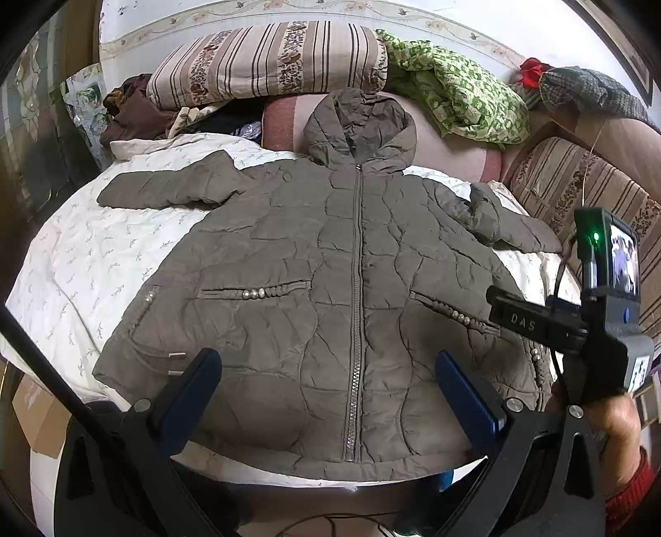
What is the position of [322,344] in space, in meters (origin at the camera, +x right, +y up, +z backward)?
(-0.007, -0.066, -0.242)

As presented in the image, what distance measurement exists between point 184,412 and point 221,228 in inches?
12.54

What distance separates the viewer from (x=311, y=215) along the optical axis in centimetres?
39.9

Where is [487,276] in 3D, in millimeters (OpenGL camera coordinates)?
(241, 1, -335)

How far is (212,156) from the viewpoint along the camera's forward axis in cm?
44.8

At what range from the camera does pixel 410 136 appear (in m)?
0.555

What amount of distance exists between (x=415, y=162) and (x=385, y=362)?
65.4 cm

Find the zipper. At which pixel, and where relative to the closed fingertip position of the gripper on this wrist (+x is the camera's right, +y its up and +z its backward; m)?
(355, 289), offset (0.031, 0.020, -0.167)

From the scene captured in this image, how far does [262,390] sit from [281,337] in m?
0.058

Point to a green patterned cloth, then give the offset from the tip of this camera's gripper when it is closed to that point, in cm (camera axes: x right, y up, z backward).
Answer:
(467, 91), offset (36.9, 52.9, -33.8)

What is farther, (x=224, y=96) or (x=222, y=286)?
(x=224, y=96)

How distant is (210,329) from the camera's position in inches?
9.42

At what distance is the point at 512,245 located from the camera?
0.432m

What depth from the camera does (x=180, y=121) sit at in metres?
0.556

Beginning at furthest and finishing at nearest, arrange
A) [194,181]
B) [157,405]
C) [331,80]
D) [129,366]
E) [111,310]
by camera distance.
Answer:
[331,80] > [194,181] > [111,310] > [129,366] > [157,405]

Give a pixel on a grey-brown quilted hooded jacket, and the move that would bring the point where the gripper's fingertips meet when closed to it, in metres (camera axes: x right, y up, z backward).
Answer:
(331, 289), offset (0.002, 0.020, -0.162)

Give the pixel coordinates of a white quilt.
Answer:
(83, 256)

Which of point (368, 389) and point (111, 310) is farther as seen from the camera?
point (111, 310)

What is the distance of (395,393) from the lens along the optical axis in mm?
213

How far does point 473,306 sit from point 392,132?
509 mm

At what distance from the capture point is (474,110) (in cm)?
49.3
